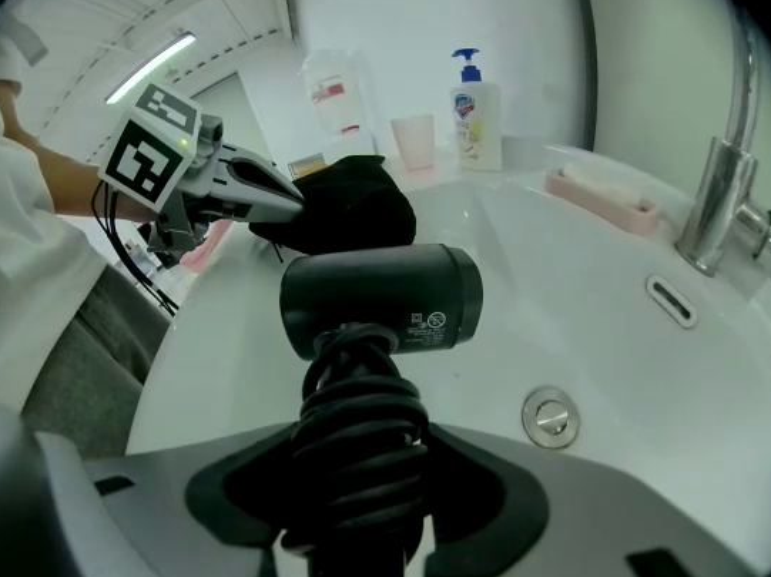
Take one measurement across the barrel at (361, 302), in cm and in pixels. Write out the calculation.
True size ≈ 11.9 cm
Edges: (281, 310), (483, 292)
Apparent size = √((483 − 281)² + (310 − 292)²) = 203 px
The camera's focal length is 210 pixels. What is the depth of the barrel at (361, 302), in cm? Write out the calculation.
Distance from the camera = focal length × true size ÷ apparent size = 210 × 11.9 ÷ 203 = 12.3 cm
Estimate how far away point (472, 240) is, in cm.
29.8
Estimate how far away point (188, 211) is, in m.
0.150
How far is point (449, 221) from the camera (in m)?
0.299
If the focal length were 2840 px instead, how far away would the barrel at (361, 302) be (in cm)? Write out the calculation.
Distance from the camera = focal length × true size ÷ apparent size = 2840 × 11.9 ÷ 203 = 166.5 cm
